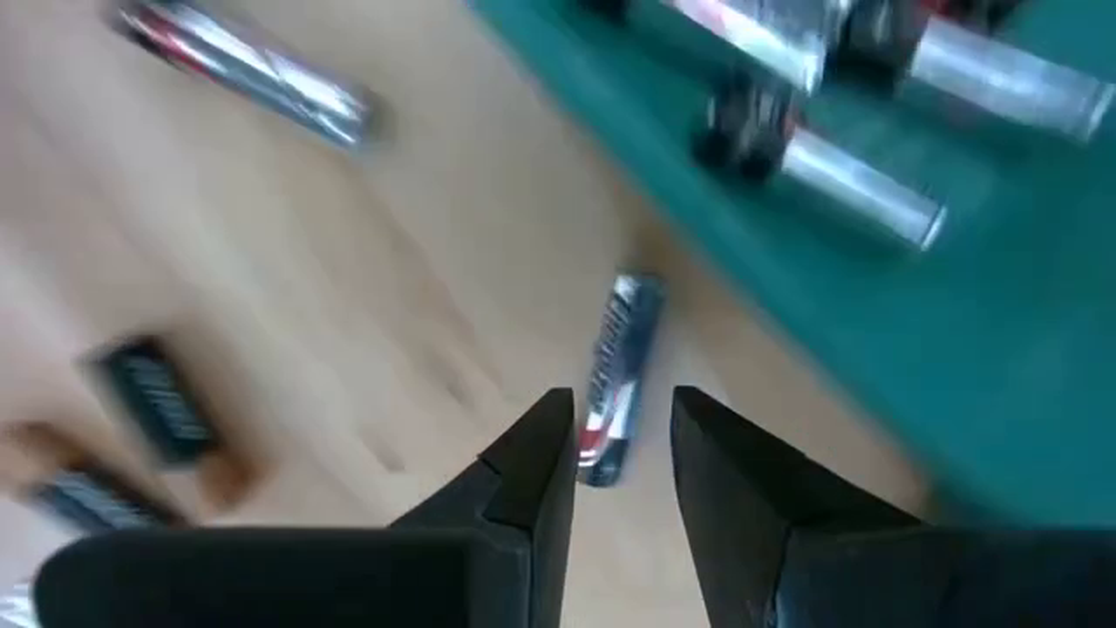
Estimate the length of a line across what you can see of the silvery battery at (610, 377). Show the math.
Real size ≈ 1.1 cm
Opposite edges: (592, 373), (640, 384)
Size in pixels = √((640 - 592)² + (384 - 373)²) = 49 px
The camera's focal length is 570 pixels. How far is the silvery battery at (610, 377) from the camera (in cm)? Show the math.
Distance = focal length × real size / size in pixels = 570 × 1.1 / 49 = 12.8 cm
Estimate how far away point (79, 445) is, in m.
0.141
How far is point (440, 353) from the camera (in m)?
0.138
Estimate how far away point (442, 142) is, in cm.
12.5
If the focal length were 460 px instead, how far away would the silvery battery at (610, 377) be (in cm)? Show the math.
Distance = focal length × real size / size in pixels = 460 × 1.1 / 49 = 10.3 cm
